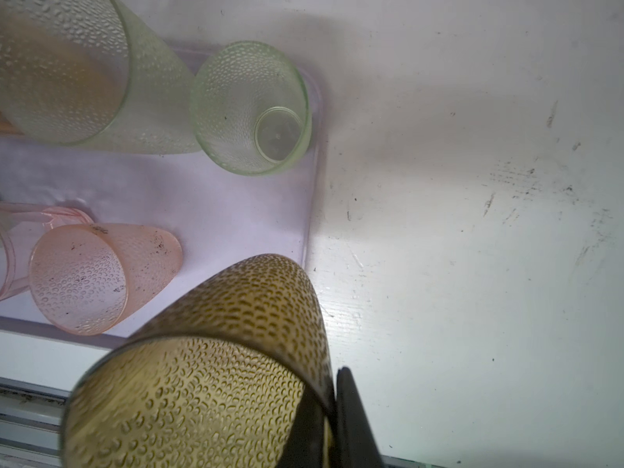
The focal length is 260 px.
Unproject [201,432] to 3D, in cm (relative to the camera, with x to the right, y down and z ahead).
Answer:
(-4.5, 7.6, 11.2)

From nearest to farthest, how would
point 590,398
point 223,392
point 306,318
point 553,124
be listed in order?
point 306,318, point 223,392, point 553,124, point 590,398

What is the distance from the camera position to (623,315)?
0.224 m

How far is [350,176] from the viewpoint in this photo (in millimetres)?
236

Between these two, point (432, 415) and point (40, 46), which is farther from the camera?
point (432, 415)

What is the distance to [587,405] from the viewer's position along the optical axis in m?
0.241

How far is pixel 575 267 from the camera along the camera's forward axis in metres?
0.224

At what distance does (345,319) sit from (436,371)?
0.102 m

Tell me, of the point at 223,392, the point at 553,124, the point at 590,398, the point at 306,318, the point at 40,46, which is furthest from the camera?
the point at 590,398

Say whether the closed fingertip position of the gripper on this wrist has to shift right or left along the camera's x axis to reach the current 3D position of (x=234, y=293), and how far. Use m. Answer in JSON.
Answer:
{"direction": "left", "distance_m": 0.032}

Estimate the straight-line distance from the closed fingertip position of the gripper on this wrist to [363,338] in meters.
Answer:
0.176

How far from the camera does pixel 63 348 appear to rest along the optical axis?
0.301m

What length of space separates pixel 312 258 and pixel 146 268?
0.132 m

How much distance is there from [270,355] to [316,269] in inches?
7.29

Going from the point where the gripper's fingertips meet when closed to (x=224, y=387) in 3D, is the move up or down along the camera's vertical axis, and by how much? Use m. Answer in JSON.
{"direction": "down", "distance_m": 0.020}

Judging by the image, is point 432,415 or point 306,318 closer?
point 306,318

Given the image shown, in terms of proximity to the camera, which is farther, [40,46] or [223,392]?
[40,46]

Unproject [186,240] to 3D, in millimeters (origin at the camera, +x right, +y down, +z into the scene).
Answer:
(-119, 6, 262)

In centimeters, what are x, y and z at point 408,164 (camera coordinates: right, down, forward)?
(8.7, -5.8, 22.9)

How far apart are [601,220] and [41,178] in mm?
522

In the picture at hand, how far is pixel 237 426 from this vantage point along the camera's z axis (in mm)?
120

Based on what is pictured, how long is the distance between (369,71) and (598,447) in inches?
16.11

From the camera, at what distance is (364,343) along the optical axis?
25.9 centimetres

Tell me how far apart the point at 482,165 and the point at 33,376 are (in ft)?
1.651

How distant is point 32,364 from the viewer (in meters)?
0.308

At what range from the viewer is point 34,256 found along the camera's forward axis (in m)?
0.193

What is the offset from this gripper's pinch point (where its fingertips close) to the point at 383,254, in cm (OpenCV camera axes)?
(6.3, -3.1, 14.8)
